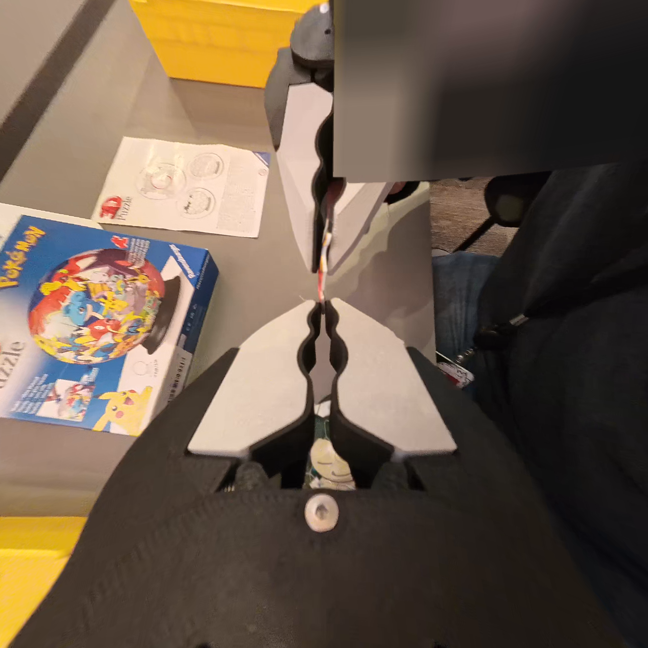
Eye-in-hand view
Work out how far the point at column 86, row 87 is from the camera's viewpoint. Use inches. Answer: 16.4
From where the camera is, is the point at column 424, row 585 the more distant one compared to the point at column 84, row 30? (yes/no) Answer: No.
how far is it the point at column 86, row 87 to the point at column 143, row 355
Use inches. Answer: 18.5
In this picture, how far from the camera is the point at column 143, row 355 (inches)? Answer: 10.0
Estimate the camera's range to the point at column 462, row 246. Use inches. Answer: 38.2
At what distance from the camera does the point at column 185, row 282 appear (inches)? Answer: 11.0
